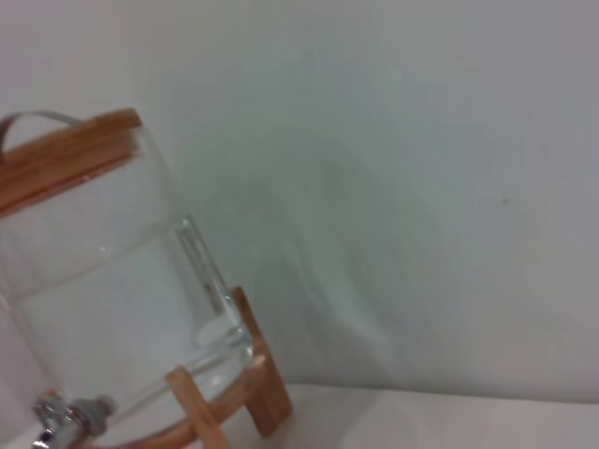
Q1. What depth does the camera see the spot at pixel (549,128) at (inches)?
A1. 13.9 in

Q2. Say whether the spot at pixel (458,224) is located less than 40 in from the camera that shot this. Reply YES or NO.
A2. YES

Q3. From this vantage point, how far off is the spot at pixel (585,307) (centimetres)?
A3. 38.9 cm

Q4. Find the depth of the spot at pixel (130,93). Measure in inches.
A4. 23.0 in

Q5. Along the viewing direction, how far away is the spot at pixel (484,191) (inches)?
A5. 15.6 in

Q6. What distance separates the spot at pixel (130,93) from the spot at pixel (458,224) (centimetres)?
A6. 36.2 cm

